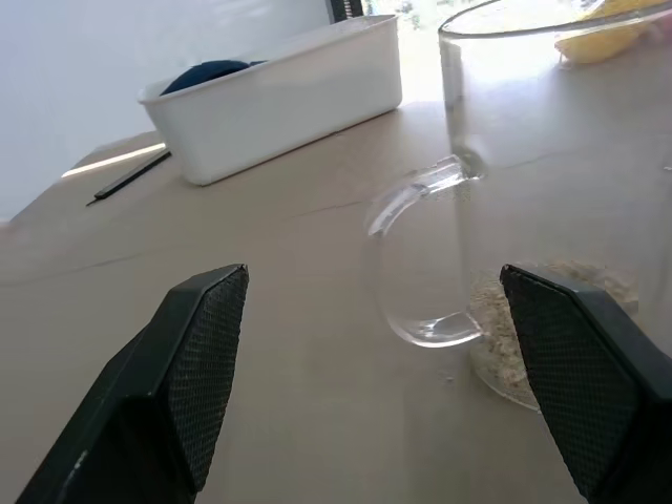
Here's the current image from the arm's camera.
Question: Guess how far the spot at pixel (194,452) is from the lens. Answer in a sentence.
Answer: From the viewpoint of this photo, the spot at pixel (194,452) is 6.5 centimeters away.

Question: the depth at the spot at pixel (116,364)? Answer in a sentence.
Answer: The spot at pixel (116,364) appears at a camera distance of 6.0 centimeters.

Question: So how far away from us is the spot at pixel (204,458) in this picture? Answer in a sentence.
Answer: The distance between the lens and the spot at pixel (204,458) is 6.9 centimeters.

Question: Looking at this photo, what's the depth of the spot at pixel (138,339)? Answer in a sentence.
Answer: Along the camera's viewing axis, the spot at pixel (138,339) is 6.4 centimeters out.

